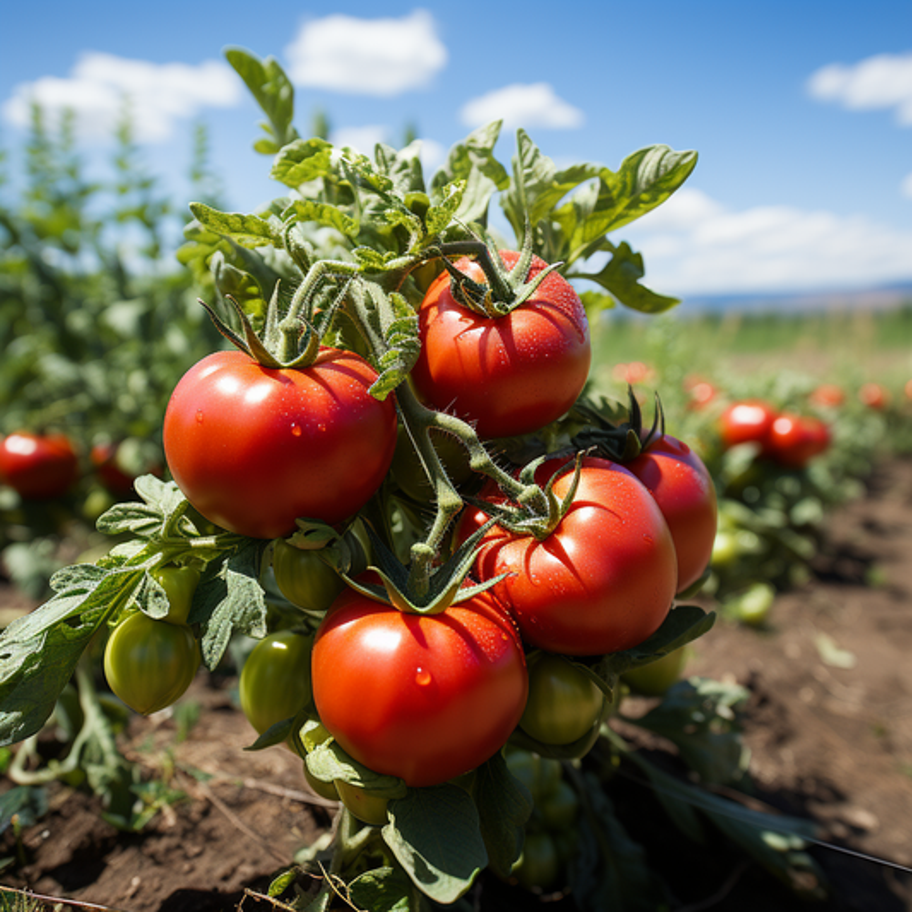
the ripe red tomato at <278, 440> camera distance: 33.7cm
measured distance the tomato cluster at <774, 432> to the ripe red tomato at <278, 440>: 90.9cm
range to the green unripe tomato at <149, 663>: 37.2cm
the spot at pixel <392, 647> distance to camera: 33.8cm
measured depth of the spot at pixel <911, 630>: 113.9cm
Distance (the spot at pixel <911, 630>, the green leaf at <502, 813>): 91.8cm
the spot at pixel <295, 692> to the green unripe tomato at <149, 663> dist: 6.2cm
